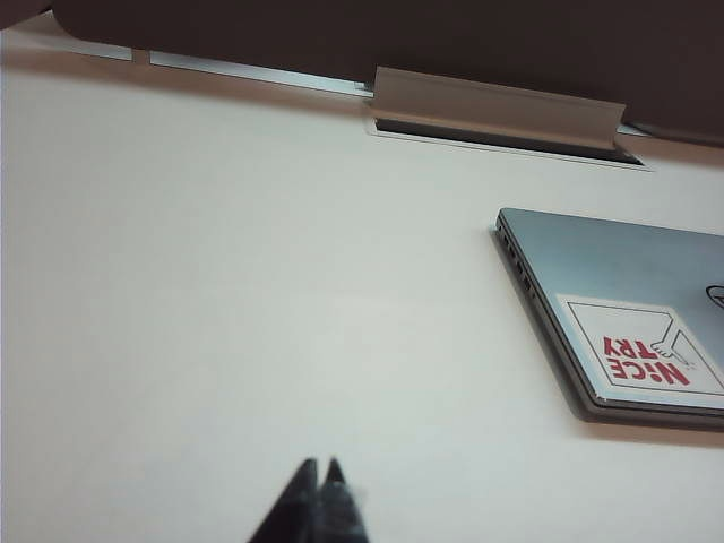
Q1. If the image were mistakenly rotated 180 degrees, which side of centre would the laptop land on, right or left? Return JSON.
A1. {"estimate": "left"}

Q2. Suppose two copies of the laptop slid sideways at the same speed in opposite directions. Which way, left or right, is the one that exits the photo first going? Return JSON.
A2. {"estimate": "right"}

